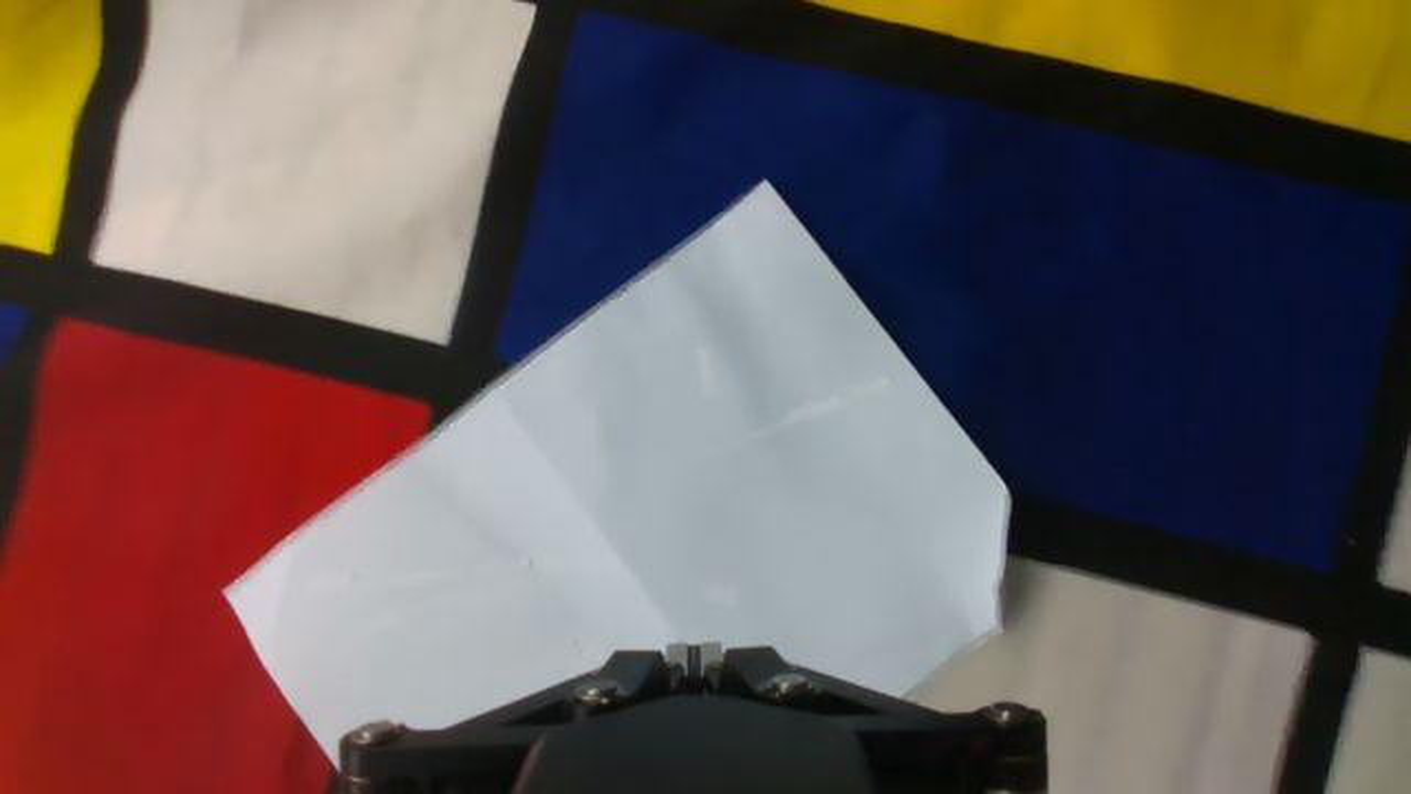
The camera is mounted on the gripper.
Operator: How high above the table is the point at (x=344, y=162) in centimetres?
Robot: 0.0
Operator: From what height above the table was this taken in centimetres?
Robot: 42.3
